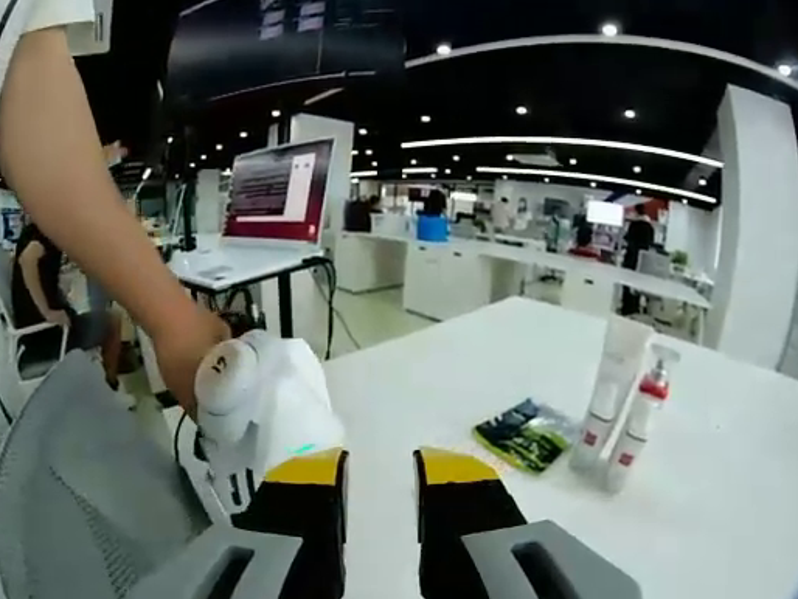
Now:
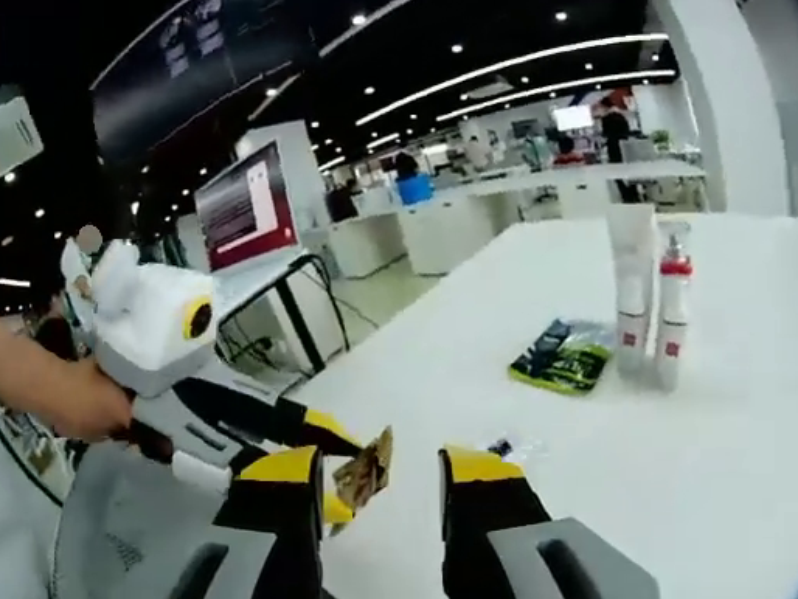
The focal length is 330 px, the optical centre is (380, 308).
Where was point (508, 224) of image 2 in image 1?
[509, 293]
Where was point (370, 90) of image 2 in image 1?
[426, 119]
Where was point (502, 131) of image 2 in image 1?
[533, 202]
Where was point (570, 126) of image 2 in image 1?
[598, 220]
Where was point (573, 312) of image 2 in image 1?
[545, 398]
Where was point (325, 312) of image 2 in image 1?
[314, 315]
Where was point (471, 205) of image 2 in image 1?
[479, 262]
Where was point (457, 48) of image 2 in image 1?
[522, 110]
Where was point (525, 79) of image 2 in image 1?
[573, 161]
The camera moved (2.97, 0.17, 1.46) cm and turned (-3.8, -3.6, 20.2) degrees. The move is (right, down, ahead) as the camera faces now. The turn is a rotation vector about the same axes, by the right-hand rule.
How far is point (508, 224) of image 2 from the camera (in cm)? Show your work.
In image 1: (509, 293)
Lens distortion: too large to triangulate
Depth by eye ≈ 322.8 cm
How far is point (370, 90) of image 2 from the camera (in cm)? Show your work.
In image 1: (426, 119)
Lens distortion: too large to triangulate
Depth by eye ≈ 432.1 cm
